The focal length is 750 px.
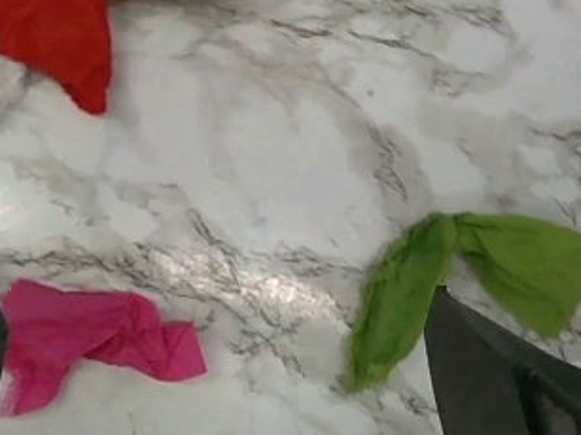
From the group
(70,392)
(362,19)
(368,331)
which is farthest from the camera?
(362,19)

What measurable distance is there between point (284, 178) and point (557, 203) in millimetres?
148

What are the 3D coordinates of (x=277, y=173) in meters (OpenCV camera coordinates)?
(-0.007, -0.022, 0.376)

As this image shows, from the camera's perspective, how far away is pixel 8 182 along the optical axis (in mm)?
348

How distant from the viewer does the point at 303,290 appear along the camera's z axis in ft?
1.223

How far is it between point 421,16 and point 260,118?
10.5 cm

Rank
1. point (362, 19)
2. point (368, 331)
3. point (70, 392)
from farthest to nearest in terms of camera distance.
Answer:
point (362, 19) > point (368, 331) > point (70, 392)

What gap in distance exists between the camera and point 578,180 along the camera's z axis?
16.10 inches

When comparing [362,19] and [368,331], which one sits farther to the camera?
[362,19]

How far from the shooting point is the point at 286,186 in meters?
0.376

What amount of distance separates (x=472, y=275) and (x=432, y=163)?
0.201 feet

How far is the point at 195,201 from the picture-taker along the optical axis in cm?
36.6

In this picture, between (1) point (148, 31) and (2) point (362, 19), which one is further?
(2) point (362, 19)

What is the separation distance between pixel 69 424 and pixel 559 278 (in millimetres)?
246

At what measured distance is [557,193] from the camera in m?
0.406

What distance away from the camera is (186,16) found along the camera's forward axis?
0.374m

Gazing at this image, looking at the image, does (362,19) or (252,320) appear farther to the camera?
(362,19)

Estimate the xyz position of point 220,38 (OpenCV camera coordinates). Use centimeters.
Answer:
(-3.6, -9.1, 37.6)

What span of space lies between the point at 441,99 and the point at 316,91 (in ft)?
0.221

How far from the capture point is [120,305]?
34.1cm

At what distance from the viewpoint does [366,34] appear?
39.2cm

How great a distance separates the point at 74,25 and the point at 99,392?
0.172 meters

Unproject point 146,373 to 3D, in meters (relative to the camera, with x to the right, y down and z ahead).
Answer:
(-0.066, 0.072, 0.337)
